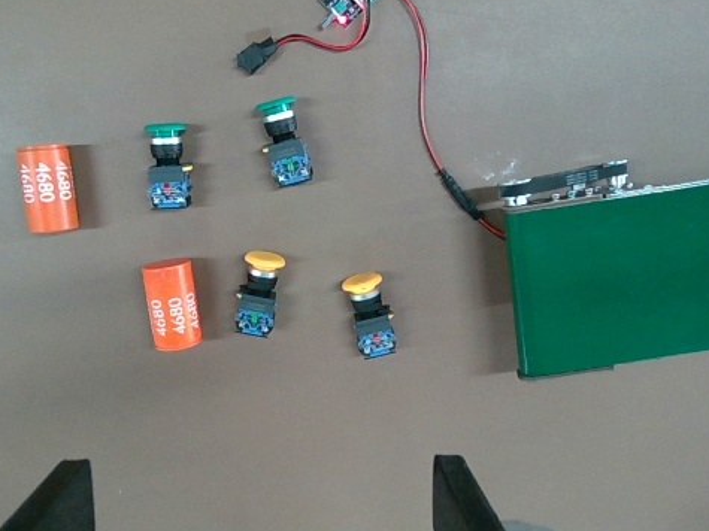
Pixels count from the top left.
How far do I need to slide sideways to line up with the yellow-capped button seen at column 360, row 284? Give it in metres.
Something like 0.064 metres right.
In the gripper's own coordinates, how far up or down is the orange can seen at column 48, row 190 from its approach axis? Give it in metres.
Move 0.087 metres up.
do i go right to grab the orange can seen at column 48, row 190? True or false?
False
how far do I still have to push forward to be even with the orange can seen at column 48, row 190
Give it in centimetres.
36.9 centimetres ahead.
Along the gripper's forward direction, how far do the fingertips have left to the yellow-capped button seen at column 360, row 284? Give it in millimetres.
Around 385 millimetres forward.
